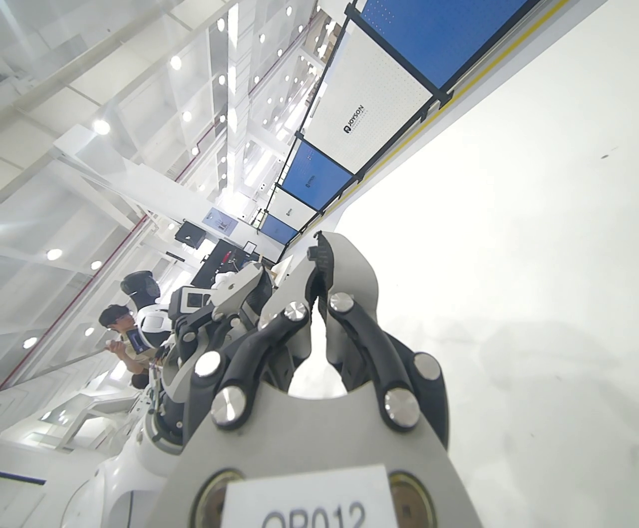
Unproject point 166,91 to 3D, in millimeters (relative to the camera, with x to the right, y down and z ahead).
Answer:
(-3808, -3899, 5383)

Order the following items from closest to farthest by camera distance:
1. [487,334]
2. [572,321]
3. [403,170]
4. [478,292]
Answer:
[572,321], [487,334], [478,292], [403,170]

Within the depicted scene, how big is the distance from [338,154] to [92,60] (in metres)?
5.50

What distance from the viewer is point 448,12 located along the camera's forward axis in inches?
61.51

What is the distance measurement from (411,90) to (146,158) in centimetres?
654.8

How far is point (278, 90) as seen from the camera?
6.65 meters

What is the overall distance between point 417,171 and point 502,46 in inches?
79.13

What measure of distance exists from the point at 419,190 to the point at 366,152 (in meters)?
2.63

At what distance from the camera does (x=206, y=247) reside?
217.01 inches

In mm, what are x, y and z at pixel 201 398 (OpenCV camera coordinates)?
(-36, 44, 67)

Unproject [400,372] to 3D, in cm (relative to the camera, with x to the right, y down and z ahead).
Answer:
(2.3, 3.6, 6.7)

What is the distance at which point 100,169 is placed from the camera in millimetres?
4299

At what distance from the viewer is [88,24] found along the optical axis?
4.16m

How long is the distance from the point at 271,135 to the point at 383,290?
24.338 feet

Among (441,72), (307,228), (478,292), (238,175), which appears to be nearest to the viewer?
(478,292)

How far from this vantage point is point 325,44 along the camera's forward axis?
6851mm

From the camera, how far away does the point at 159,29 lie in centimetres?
475.2

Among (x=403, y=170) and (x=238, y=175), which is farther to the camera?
(x=238, y=175)

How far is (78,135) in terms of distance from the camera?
157.15 inches

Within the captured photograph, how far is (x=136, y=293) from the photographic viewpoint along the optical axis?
58.07 inches

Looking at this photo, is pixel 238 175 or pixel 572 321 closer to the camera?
pixel 572 321

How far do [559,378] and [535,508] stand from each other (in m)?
0.06

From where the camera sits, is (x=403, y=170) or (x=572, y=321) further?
(x=403, y=170)
